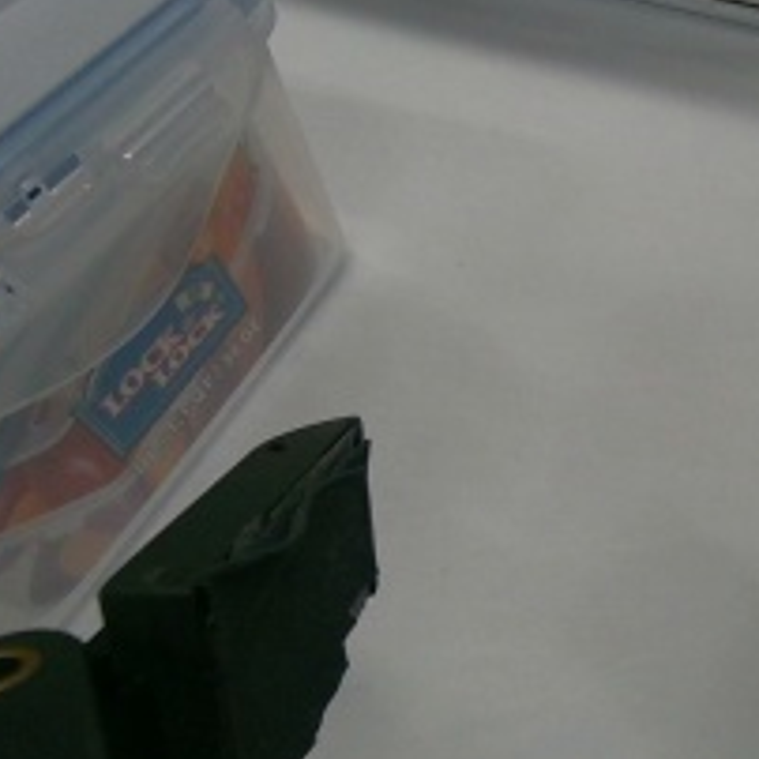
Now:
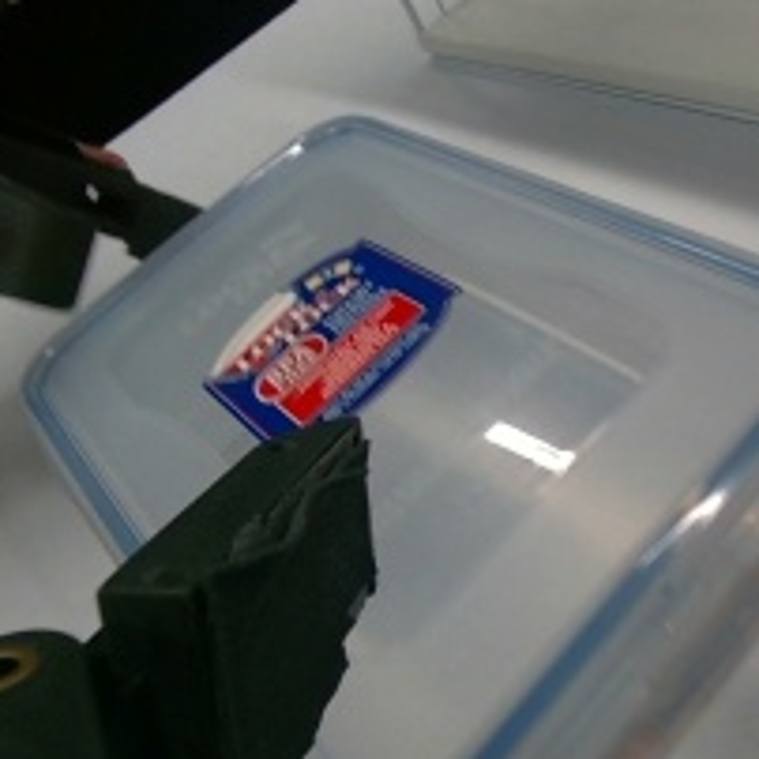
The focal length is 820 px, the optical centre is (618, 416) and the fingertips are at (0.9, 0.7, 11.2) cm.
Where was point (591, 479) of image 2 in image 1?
out of view
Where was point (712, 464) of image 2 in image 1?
[89, 57]
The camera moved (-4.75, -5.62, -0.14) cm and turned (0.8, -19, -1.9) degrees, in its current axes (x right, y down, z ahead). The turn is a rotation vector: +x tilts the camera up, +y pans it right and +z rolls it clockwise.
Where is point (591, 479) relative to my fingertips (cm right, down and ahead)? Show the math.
In image 1: out of view, so can't triangulate
Depth by eye: about 14.0 cm
Right of the camera = (x - centre x) * depth / focal length = (591 - 618) * 14.0 / 820 = -0.5 cm
Down from the camera = (y - centre y) * depth / focal length = (479 - 416) * 14.0 / 820 = 1.1 cm
Offset = (right, down, depth) - fingertips = (-0.5, 1.1, 14.0) - (0.9, 0.7, 11.2) = (-1.4, 0.4, 2.8) cm
Between the fingers? no
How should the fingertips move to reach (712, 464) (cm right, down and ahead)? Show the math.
In image 1: (89, 57)
Lens distortion: small
Without the rotation = (89, 57) rotated by (-0.8, 19, 1.9) degrees = (428, 106)
Disparity in y = 106 - 464 = -358 px
Pixels from centre = 106 - 416 = -310 px
Depth = (focal length * move down - pixels from centre * move ahead) / disparity = (820 * (-5.62) - (-310) * (-0.14)) / (-358) = (-4608.4 - 43.4) / (-358) = -4651.8 / (-358) = 13.0 cm
Right of the camera = (x - centre x) * depth / focal length = (712 - 618) * 13.0 / 820 = 1.5 cm
Down from the camera = (y - centre y) * depth / focal length = (464 - 416) * 13.0 / 820 = 0.8 cm
Offset = (right, down, depth) - fingertips = (1.5, 0.8, 13.0) - (0.9, 0.7, 11.2) = (0.6, 0.1, 1.8) cm
Between the fingers? no
